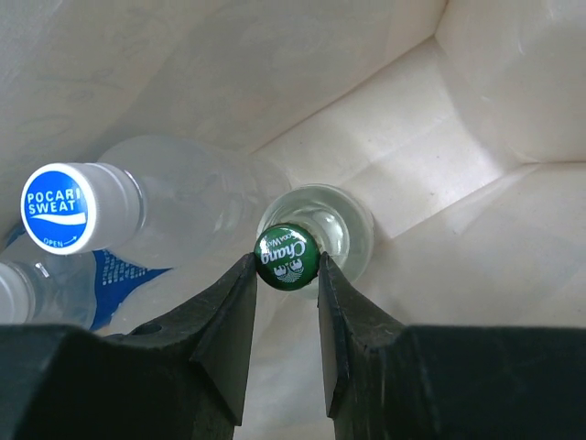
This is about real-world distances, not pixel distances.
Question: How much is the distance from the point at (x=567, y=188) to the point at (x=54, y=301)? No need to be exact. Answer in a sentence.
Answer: The point at (x=567, y=188) and the point at (x=54, y=301) sit about 245mm from each other.

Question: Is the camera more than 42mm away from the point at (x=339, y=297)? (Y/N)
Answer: Y.

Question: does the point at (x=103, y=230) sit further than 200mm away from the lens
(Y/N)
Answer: N.

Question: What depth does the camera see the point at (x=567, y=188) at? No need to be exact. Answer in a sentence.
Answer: The camera sees the point at (x=567, y=188) at a depth of 176mm.

